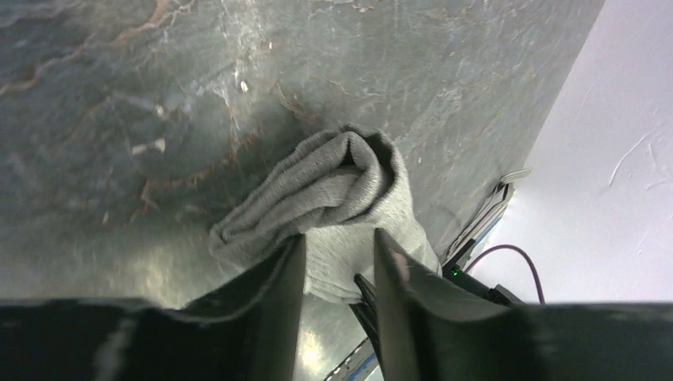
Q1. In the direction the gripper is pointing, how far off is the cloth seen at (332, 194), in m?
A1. 0.006

